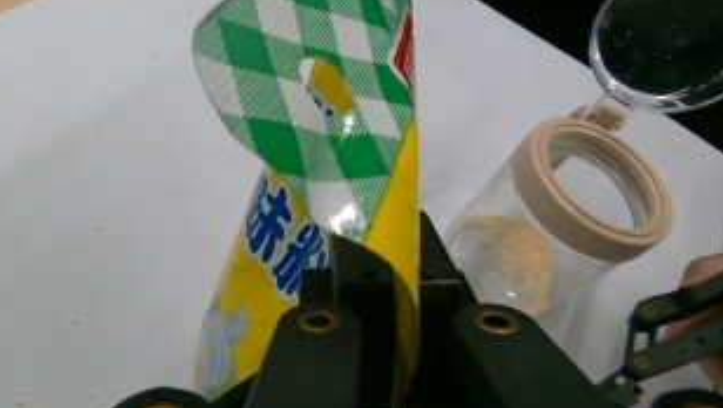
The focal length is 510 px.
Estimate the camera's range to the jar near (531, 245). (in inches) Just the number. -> 10.2
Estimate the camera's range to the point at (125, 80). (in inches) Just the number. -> 12.3
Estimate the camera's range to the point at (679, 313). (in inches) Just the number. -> 8.6
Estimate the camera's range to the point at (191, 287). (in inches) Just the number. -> 9.8
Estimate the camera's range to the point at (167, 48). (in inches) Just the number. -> 13.5
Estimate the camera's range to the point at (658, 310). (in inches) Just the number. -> 8.7
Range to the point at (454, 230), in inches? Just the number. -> 12.6
